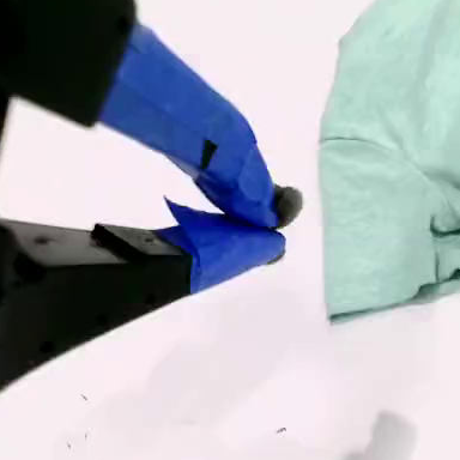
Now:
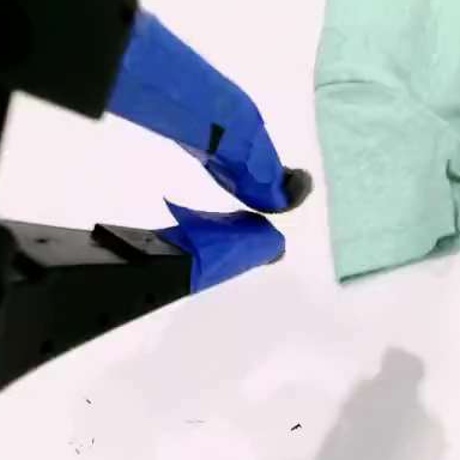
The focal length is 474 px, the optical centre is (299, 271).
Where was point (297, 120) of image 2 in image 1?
[307, 156]
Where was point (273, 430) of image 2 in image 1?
[266, 433]
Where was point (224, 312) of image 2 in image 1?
[229, 323]
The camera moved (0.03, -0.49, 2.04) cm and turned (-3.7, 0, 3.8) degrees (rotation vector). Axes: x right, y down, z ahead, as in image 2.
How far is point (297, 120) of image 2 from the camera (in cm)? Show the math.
In image 1: (307, 156)
Lens distortion: small
Without the rotation = (307, 156) rotated by (3.7, 0, -3.8) degrees = (298, 123)
Shift in y = 123 - 120 = 3 px, too small to triangulate
Depth ≈ 18.6 cm
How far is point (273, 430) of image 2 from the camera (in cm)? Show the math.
In image 1: (266, 433)
Lens distortion: small
Without the rotation = (266, 433) rotated by (3.7, 0, -3.8) degrees = (276, 401)
Shift in y = 401 - 430 = -29 px
Pixels from centre = 401 - 271 = 130 px
Depth = (focal length × move down - pixels from centre × move ahead) / shift = (474 × (-0.49) - 130 × 2.04) / (-29) = (-232.26 - 265.2) / (-29) = -497.46 / (-29) = 17.2 cm
